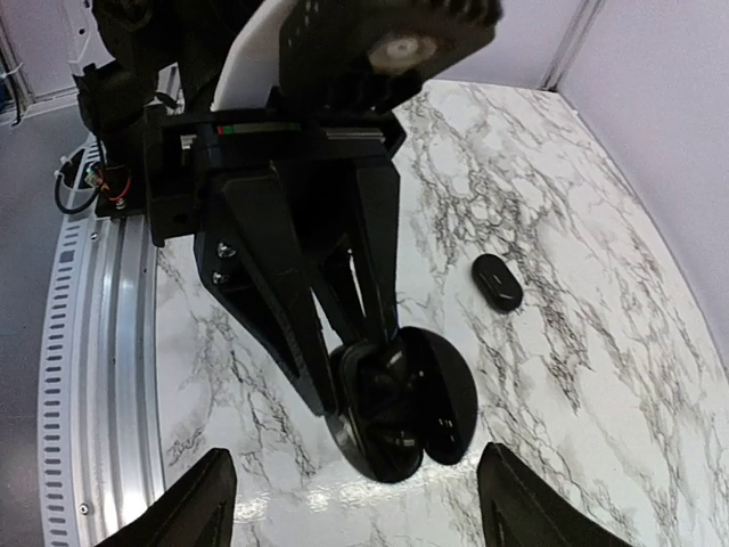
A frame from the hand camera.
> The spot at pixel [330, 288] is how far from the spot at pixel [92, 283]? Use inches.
12.3 inches
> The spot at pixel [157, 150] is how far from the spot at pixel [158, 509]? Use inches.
3.9 inches
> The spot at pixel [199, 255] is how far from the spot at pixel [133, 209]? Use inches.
12.1 inches
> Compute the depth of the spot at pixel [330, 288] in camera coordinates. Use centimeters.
15.5 centimeters
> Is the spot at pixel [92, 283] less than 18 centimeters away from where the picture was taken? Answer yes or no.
no
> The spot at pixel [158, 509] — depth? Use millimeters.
61 millimeters
